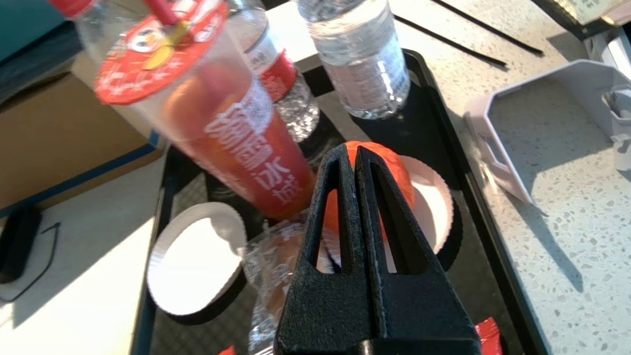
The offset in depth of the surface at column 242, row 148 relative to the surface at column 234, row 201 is -128 mm.
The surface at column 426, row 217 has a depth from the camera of 293 mm.
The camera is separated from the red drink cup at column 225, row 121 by 235 mm.
